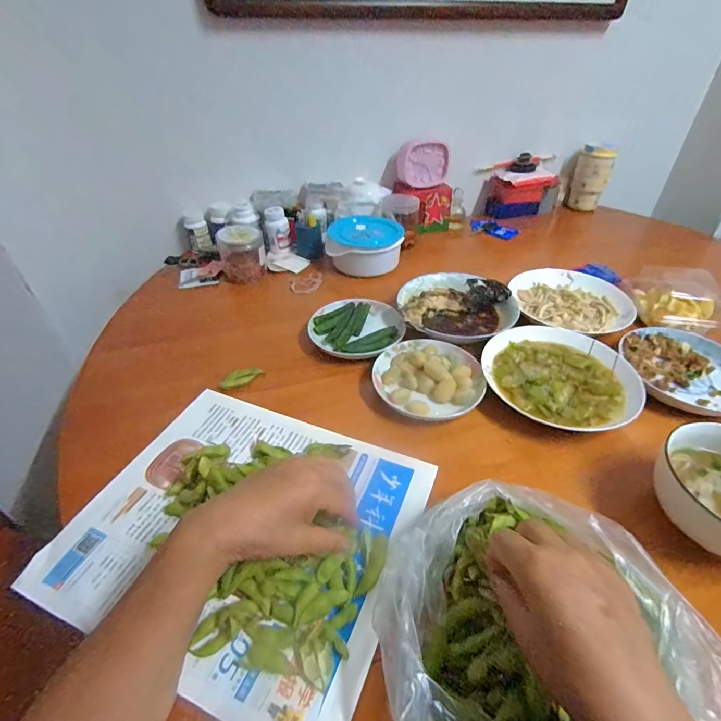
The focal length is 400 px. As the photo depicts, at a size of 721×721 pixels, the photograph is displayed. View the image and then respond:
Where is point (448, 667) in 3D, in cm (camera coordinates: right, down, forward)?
(6.8, 23.4, 30.2)

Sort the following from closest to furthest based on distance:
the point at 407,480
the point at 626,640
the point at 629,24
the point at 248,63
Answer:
1. the point at 626,640
2. the point at 407,480
3. the point at 248,63
4. the point at 629,24

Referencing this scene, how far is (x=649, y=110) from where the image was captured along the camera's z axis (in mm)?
1093

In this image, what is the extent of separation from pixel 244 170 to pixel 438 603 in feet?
3.414

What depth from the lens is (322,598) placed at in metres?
0.347

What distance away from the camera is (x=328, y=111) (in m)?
0.997

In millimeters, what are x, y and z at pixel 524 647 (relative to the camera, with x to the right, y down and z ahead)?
(105, 183, 251)

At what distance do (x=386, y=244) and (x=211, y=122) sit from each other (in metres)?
0.502

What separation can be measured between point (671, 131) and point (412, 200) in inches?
35.43

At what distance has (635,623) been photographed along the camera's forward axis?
0.232 meters

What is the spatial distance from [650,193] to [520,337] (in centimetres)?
108.7

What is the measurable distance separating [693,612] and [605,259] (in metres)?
0.988

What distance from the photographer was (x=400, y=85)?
0.991 m

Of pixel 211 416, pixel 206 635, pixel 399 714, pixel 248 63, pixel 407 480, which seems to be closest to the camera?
pixel 399 714

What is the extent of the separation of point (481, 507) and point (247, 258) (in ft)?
2.075

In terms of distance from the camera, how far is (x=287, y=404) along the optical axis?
573mm

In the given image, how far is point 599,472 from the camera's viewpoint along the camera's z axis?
0.457m

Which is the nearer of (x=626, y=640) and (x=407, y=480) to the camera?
(x=626, y=640)

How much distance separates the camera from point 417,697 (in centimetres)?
27.0

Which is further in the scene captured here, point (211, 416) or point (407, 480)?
point (211, 416)

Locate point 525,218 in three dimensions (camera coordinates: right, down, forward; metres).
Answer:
(0.474, -0.407, 1.121)

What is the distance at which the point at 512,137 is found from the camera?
43.25 inches

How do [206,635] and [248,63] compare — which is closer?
[206,635]
